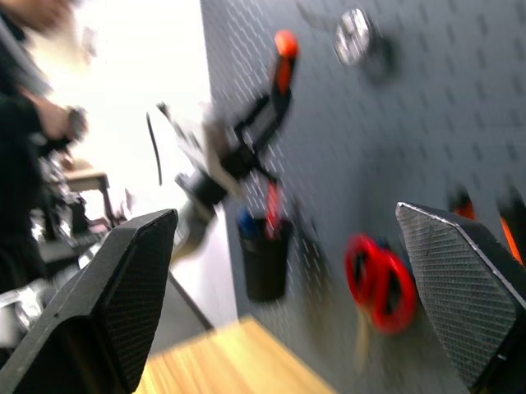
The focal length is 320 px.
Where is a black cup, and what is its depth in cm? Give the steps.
Pixel: (258, 281)
Opposite edges: (243, 260), (286, 260)
Size in pixels = 286 - 243 = 43 px
Physical size ≈ 6.1 cm
Depth = focal length × physical size / size in pixels = 320 × 6.1 / 43 = 45.4 cm
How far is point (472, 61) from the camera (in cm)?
24.3
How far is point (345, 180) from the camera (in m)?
0.399
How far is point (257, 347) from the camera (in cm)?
62.0
